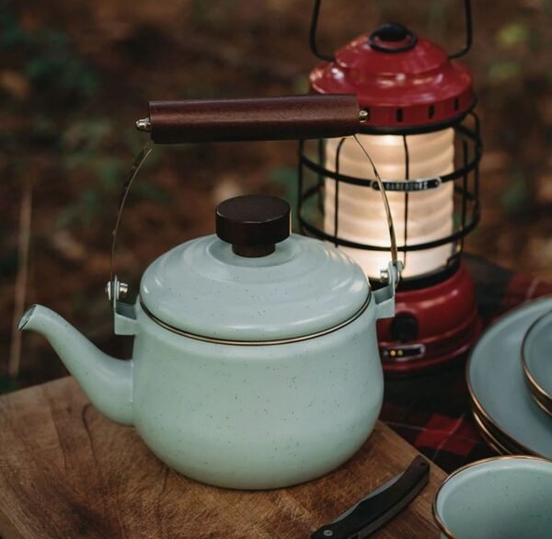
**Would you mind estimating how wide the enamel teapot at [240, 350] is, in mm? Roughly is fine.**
Roughly 218 mm.

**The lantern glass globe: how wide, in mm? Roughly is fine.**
About 96 mm.

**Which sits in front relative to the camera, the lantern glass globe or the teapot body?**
The teapot body is nearer the lens.

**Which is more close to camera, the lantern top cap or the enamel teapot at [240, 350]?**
The enamel teapot, it seems.

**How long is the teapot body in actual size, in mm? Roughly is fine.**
Looks like 152 mm.

